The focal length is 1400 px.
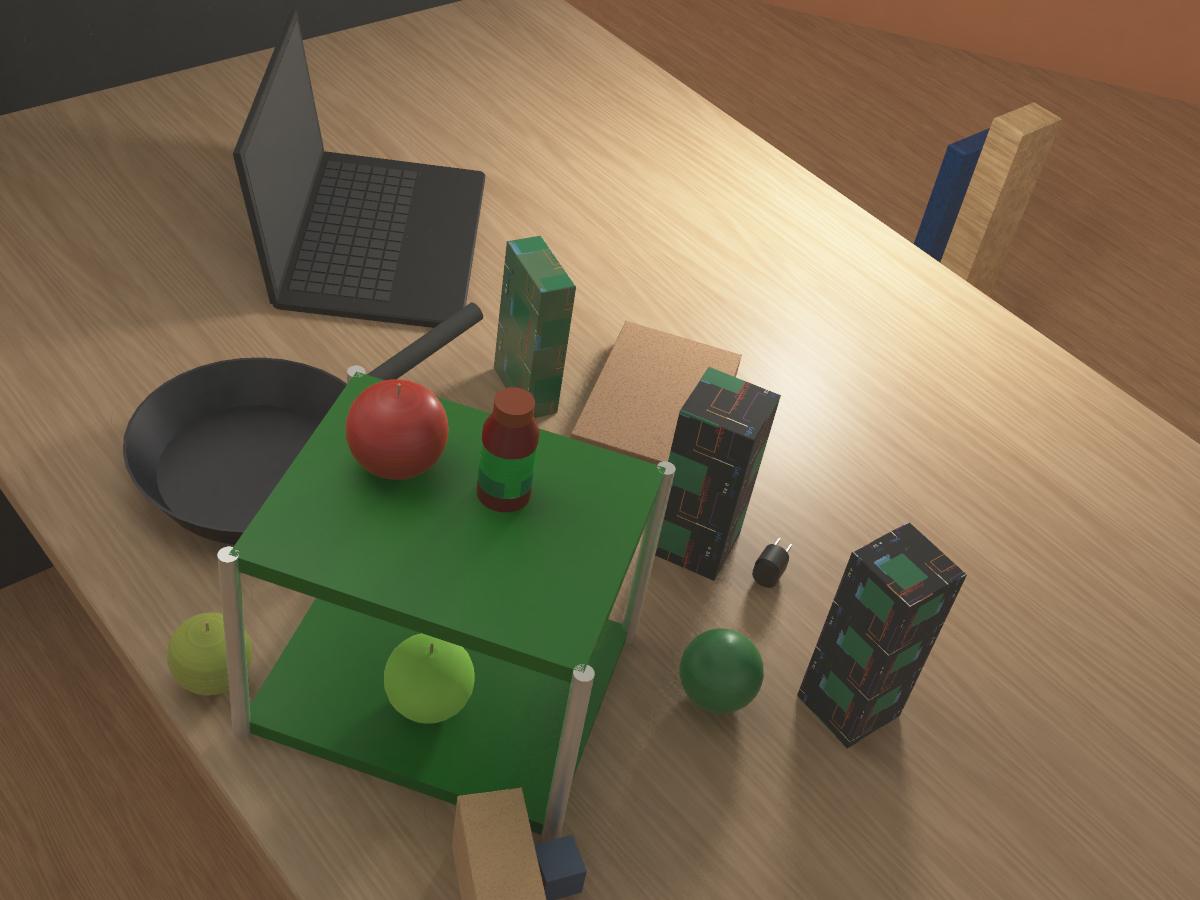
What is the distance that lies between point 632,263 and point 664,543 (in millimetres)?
476

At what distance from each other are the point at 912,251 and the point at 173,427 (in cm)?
94.9

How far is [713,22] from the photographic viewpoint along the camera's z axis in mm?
3977

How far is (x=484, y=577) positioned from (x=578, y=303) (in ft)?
2.173

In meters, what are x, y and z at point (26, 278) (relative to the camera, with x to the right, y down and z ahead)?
(-0.628, -0.188, 1.536)

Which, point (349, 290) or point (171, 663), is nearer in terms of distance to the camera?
point (171, 663)

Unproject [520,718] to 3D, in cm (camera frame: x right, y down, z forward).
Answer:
(-6.7, 22.8, 118.9)

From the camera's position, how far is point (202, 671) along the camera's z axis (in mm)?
1142

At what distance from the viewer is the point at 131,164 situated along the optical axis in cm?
171.3

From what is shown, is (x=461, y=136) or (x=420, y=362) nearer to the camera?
(x=420, y=362)

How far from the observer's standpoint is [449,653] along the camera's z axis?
1.145 metres

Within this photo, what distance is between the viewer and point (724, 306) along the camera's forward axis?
5.462 feet

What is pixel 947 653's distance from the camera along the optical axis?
132.4 centimetres

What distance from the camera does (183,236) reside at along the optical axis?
1625 millimetres

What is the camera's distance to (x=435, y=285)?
160.2 centimetres

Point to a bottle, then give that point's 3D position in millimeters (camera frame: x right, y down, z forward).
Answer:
(508, 452), at (-67, 2, 1032)

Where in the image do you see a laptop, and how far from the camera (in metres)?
[349, 212], 1.679 metres

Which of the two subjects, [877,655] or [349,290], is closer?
[877,655]

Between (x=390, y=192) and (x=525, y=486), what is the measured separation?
2.510 ft
